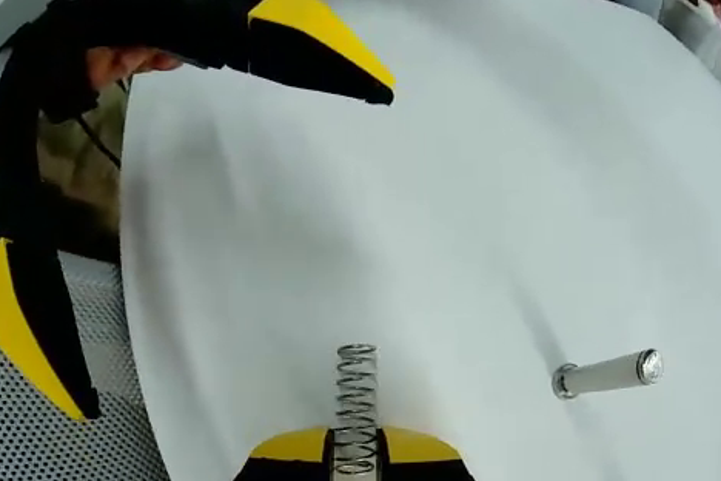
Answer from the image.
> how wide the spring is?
16 mm
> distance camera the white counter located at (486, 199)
155 mm
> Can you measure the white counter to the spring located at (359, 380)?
111 mm
